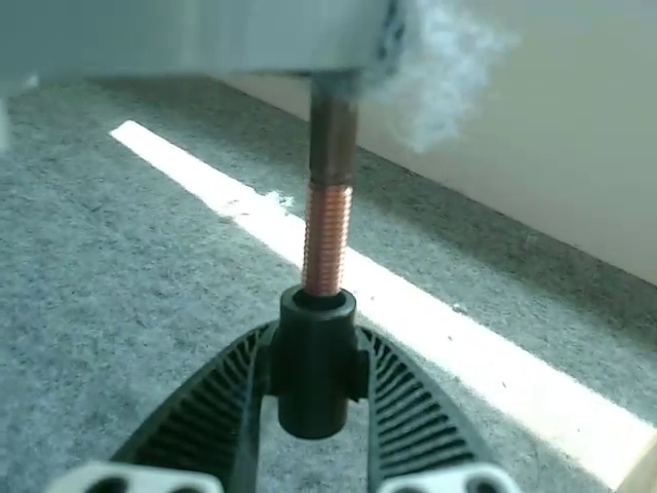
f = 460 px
Query: How far from the camera would you say the black sleeve located at (312, 359) is?
Result: The camera is 0.108 meters from the black sleeve located at (312, 359).
Query: How much distance separates the camera from the surface at (469, 438)?
Result: Close to 0.084 meters.
Query: The surface at (287, 301) nearer to the lens than the surface at (447, 203)? (Y/N)
Result: Y
Query: What's the depth to the surface at (423, 179)?
Result: Estimated at 0.502 meters.
